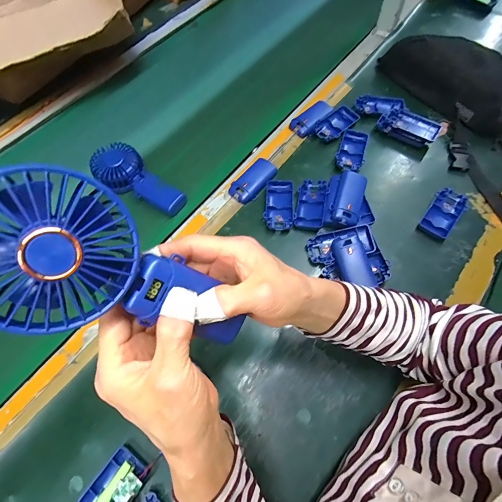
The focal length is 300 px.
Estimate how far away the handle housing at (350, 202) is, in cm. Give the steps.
Edges: (353, 171), (342, 226)
Real span ≈ 9.0 cm
Apparent span = sqrt((353 - 342)^2 + (226 - 171)^2) = 56 px
Depth = focal length * real span / apparent span = 300 * 9.0 / 56 = 48.2 cm
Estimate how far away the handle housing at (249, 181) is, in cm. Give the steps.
Edges: (271, 162), (235, 198)
Real span ≈ 9.0 cm
Apparent span = sqrt((271 - 235)^2 + (198 - 162)^2) = 51 px
Depth = focal length * real span / apparent span = 300 * 9.0 / 51 = 52.9 cm
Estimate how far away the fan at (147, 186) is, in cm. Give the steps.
Edges: (96, 150), (182, 208)
Real span ≈ 17.5 cm
Apparent span = sqrt((182 - 96)^2 + (208 - 150)^2) = 104 px
Depth = focal length * real span / apparent span = 300 * 17.5 / 104 = 50.5 cm
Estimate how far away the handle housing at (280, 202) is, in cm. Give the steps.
Edges: (279, 180), (277, 231)
Real span ≈ 8.5 cm
Apparent span = sqrt((279 - 277)^2 + (231 - 180)^2) = 51 px
Depth = focal length * real span / apparent span = 300 * 8.5 / 51 = 50.0 cm
